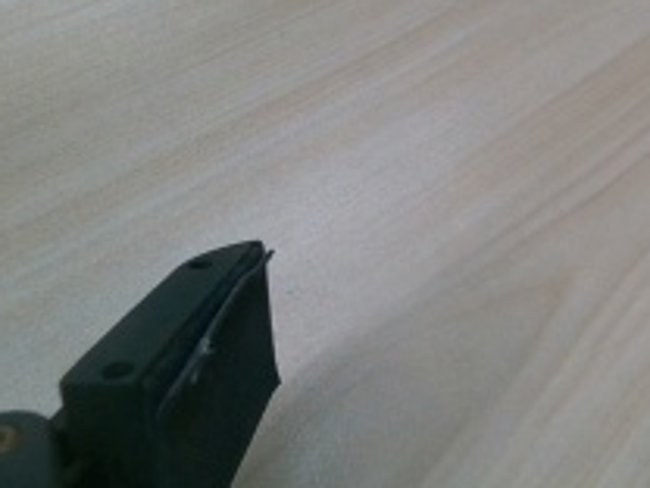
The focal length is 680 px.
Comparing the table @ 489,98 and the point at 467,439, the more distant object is the table @ 489,98.
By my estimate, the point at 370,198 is 15.4 cm from the camera.
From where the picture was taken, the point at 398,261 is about 14.8 cm away.
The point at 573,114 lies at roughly 17.3 cm from the camera.
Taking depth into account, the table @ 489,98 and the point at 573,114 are 2.4 cm apart.
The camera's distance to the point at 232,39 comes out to 17.0 cm.
